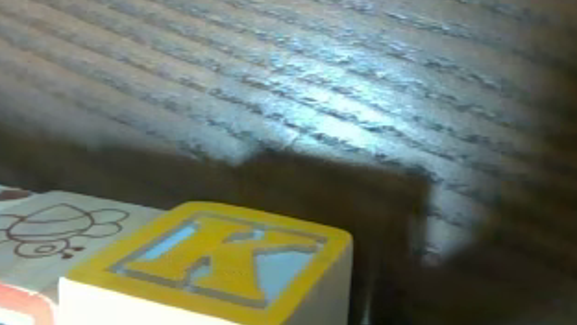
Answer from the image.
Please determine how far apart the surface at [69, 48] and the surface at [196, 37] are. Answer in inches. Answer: ~1.0 in
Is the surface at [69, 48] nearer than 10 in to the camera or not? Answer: yep
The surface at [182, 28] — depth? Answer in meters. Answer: ~0.099 m
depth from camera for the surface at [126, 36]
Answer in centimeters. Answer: ~10.4 cm
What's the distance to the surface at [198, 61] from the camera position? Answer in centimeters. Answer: ~9.9 cm
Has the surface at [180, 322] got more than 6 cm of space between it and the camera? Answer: yep
